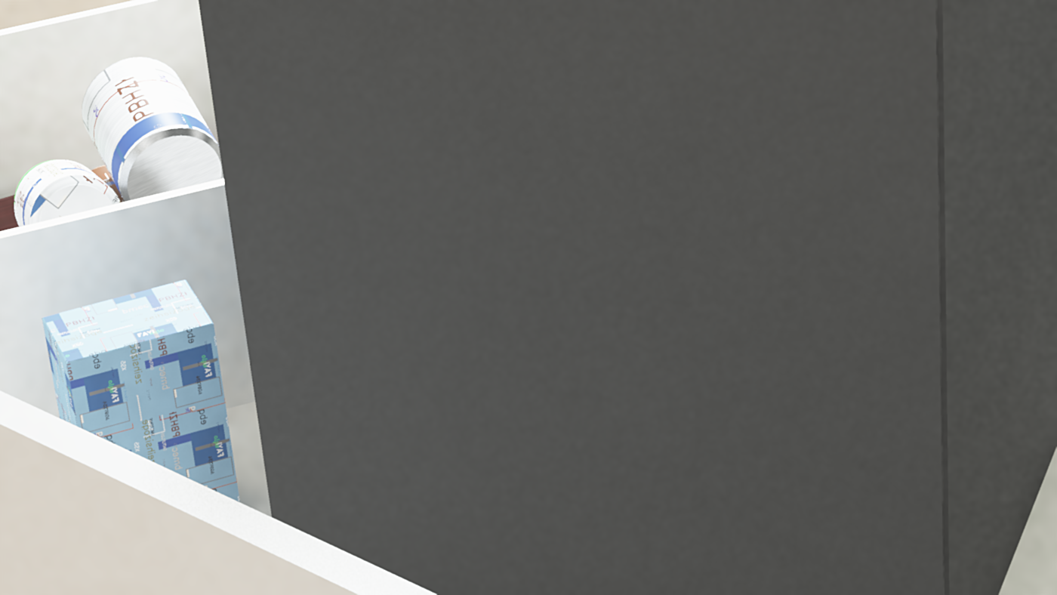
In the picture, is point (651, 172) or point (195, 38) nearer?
point (651, 172)

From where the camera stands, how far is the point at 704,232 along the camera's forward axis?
5.801 feet

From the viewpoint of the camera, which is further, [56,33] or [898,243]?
[56,33]

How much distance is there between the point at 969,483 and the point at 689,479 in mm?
158

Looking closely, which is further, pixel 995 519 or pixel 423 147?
pixel 995 519

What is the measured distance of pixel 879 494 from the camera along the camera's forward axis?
1818mm

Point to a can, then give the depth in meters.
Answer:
[149, 130], 2.199 meters

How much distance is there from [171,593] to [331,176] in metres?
0.35

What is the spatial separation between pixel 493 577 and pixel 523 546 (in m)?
0.03

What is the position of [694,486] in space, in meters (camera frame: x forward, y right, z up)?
(1.861, 0.094, -0.108)

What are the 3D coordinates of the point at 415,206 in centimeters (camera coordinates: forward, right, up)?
(182.6, -6.3, 5.1)

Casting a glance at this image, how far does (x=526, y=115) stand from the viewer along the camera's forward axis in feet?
5.80

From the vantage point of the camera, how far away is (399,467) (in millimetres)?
1929

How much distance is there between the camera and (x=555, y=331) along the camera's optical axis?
6.030ft

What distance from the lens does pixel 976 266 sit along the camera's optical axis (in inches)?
71.10

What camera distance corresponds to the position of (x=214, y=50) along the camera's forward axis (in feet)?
5.97

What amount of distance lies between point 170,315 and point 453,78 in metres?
0.34

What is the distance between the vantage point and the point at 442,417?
189.8 centimetres
